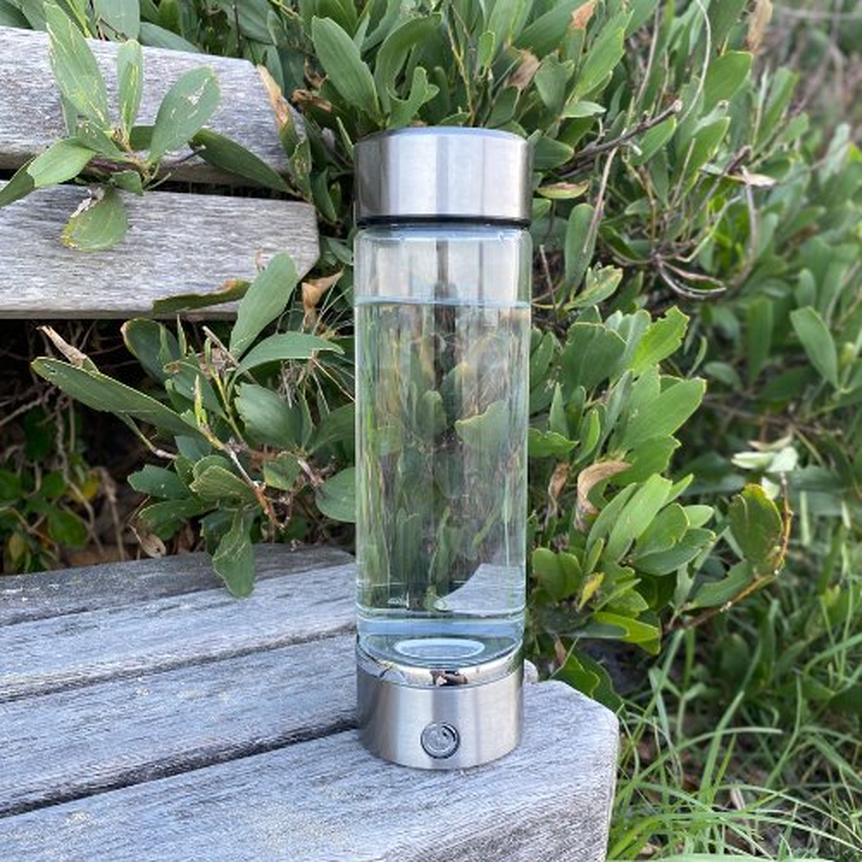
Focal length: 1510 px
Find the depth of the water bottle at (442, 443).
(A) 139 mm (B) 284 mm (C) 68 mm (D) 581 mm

D

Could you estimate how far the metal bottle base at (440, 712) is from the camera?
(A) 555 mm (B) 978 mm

A

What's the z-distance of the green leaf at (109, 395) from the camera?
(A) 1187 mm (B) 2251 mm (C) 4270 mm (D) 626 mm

D

